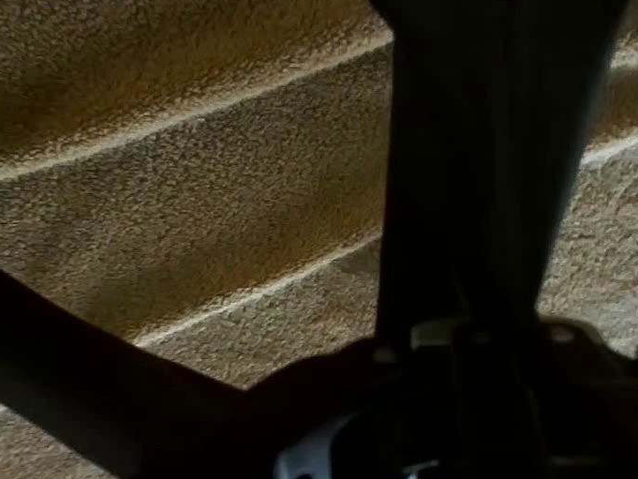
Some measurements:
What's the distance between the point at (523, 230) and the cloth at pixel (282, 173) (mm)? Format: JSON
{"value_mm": 235}
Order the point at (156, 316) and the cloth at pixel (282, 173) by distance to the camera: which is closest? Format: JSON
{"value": "cloth at pixel (282, 173)"}
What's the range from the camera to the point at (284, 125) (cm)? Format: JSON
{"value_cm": 33.8}
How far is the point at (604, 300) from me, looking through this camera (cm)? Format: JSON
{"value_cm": 46.9}
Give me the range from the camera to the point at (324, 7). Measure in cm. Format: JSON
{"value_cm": 29.2}
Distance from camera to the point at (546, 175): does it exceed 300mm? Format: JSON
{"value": false}
